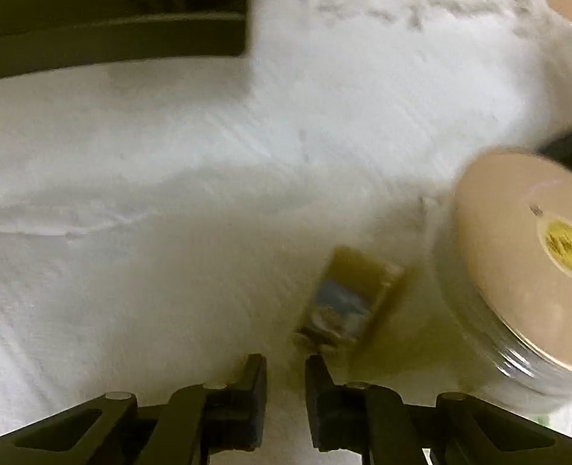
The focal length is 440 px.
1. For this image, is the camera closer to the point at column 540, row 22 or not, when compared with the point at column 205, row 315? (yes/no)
No.
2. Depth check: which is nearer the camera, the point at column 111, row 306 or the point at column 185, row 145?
The point at column 111, row 306.
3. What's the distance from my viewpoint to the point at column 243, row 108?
8.3 inches.
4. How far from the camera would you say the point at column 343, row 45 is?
8.8 inches.
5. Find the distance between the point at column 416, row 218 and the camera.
8.6 inches.
